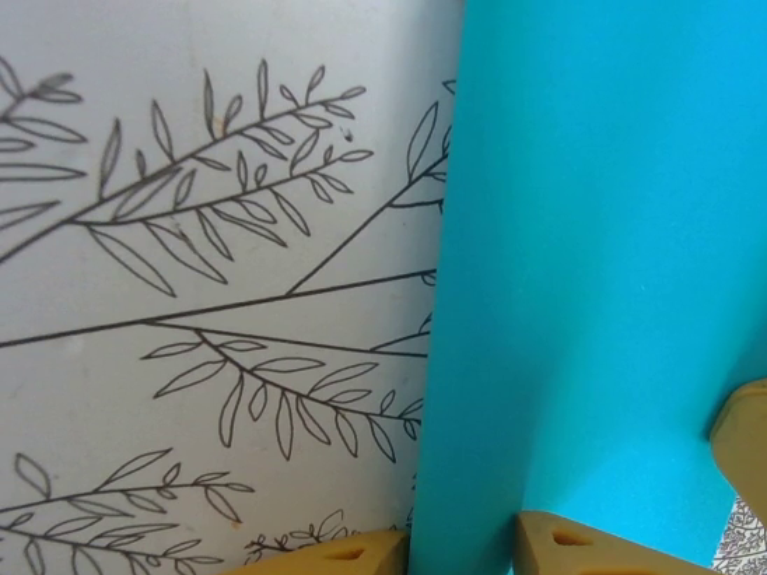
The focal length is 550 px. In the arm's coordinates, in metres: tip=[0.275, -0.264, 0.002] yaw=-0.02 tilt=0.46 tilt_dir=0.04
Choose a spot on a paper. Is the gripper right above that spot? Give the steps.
Paper: at (221, 168)
Going straight down, the gripper lands at: (453, 541)
Offset right in the picture: about -0.026 m
Offset up in the picture: about 0.062 m
Picture right, in the arm's axes = (cos(yaw), sin(yaw)) = (cos(-0.02), sin(-0.02)) = (1.000, -0.020)
Picture up, in the arm's axes = (-sin(yaw), cos(yaw)) = (0.020, 1.000)
Move = offset right * picture right + offset up * picture up = -0.026 * (1.000, -0.020) + 0.062 * (0.020, 1.000) = (-0.025, 0.063) m
Goal = tip + move = (0.275, -0.264) + (-0.025, 0.063) = (0.250, -0.201) m
Distance to move = sqrt((-0.025)^2 + 0.063^2) = 0.068 m
Lined up (within 0.02 m)? 0.068 >= 0.02, so no
